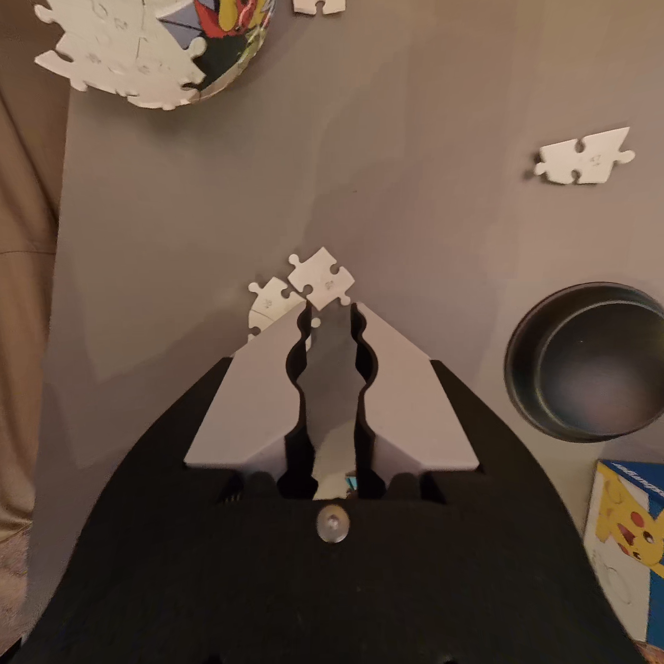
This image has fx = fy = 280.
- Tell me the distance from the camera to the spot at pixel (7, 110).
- 18.4 centimetres
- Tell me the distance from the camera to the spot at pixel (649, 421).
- 14.6 centimetres
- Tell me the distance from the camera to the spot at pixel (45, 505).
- 19.0 centimetres
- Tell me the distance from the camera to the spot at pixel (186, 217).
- 16.1 centimetres
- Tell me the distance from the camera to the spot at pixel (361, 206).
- 15.5 centimetres
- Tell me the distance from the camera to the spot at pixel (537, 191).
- 14.8 centimetres
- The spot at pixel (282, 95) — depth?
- 14.9 centimetres
